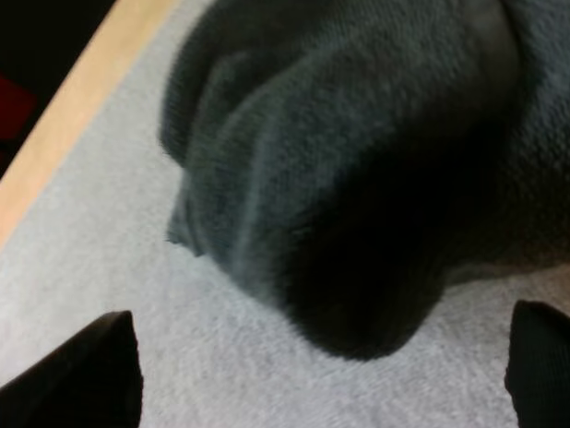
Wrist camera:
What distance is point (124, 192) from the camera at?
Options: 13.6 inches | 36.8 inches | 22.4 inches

13.6 inches

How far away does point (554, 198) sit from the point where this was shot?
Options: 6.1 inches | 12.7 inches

6.1 inches

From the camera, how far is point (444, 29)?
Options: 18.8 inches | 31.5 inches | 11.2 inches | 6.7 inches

6.7 inches

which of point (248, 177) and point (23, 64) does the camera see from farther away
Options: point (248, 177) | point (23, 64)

point (23, 64)

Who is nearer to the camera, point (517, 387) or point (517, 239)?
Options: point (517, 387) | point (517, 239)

point (517, 387)

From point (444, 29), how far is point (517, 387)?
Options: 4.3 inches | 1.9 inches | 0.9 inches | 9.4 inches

4.3 inches

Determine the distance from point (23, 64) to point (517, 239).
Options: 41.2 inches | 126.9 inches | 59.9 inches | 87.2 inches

41.2 inches

